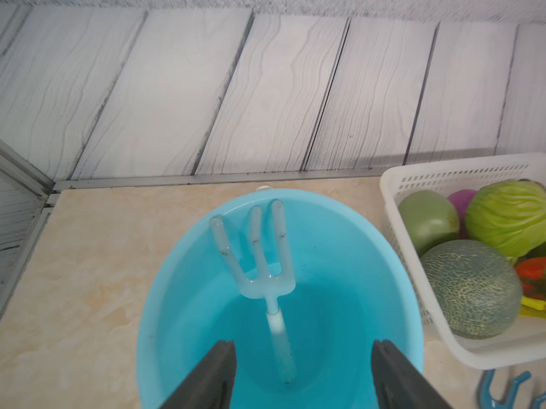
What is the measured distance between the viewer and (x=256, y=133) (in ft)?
1.341

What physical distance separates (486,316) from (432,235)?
114mm

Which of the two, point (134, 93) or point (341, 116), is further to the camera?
point (341, 116)

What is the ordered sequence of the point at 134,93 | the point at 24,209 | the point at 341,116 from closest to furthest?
the point at 134,93 < the point at 341,116 < the point at 24,209

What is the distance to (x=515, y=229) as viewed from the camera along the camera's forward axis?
0.254m

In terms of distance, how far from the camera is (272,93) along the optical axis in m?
0.354

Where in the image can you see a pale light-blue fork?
(263, 269)

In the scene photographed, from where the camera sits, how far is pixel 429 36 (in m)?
0.304

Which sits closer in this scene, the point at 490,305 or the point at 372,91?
the point at 490,305

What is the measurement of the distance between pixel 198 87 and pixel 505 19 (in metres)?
0.435

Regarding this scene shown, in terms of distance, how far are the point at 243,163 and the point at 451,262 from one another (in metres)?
0.370

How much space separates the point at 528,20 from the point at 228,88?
42.7 centimetres

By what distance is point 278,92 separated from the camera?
13.95 inches

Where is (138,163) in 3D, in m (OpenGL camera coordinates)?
(-0.248, 0.071, -0.457)

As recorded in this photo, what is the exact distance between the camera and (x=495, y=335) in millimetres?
237

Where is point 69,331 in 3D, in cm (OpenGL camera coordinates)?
(-27.4, -16.2, -33.3)

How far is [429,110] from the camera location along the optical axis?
0.391 metres

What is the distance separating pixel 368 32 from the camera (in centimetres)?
29.9
